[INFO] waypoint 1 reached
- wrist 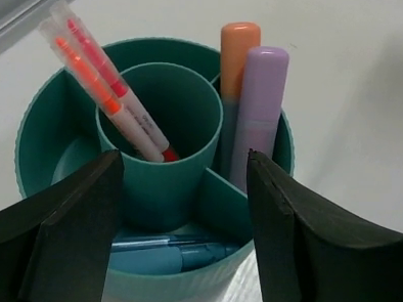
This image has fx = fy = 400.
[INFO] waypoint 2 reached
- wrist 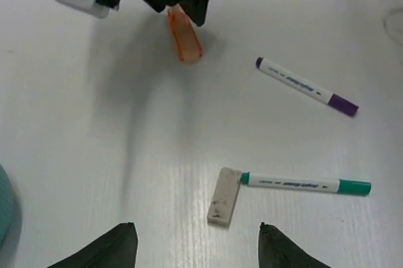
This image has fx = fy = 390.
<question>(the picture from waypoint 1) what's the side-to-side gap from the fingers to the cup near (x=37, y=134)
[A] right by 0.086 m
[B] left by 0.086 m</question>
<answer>[B] left by 0.086 m</answer>
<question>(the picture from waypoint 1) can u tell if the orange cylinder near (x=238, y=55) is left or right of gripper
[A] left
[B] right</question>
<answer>[B] right</answer>
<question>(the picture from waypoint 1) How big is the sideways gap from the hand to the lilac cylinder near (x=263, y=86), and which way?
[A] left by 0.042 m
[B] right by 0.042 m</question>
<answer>[B] right by 0.042 m</answer>
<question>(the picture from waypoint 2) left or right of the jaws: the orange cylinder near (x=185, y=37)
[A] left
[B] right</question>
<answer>[A] left</answer>
